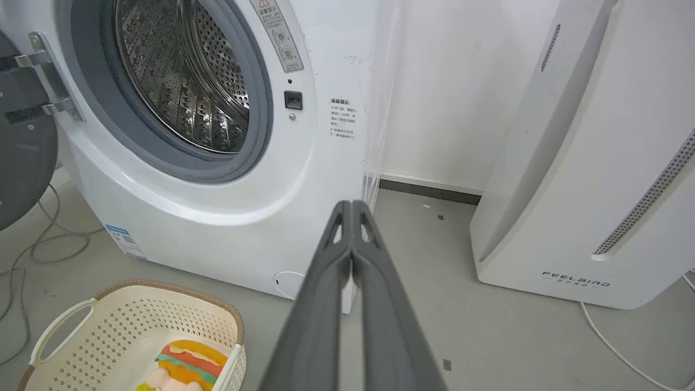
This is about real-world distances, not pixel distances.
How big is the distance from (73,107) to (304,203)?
0.433 metres

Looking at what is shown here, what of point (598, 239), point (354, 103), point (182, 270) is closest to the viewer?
point (354, 103)

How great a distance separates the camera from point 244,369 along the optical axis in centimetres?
44.2

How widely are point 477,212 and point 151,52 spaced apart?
3.043ft

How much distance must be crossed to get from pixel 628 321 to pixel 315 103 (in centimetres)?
87.1

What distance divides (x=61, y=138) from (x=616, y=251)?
108.3 centimetres

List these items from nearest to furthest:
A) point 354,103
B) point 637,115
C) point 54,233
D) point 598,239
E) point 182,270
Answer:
point 354,103 < point 637,115 < point 598,239 < point 182,270 < point 54,233

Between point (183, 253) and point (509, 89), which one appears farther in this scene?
point (509, 89)

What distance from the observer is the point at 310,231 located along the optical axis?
0.450 m

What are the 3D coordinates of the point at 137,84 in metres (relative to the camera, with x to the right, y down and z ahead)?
(-0.402, -0.207, 0.500)

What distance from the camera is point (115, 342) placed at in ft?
1.641

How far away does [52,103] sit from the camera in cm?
41.3

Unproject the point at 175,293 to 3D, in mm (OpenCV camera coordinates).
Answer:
(-318, 186, 488)

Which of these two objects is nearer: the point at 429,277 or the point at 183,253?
the point at 183,253

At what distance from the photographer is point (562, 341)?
575 millimetres

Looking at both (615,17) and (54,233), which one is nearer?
(615,17)

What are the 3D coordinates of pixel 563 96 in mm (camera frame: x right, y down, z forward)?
(348, -154, 419)

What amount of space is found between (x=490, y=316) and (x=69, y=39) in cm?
93.8

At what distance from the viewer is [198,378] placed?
425mm

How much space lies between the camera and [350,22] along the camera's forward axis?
0.258m

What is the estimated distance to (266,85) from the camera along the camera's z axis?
0.340 meters

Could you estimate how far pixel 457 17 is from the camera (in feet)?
2.140

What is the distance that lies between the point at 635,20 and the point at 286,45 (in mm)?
442
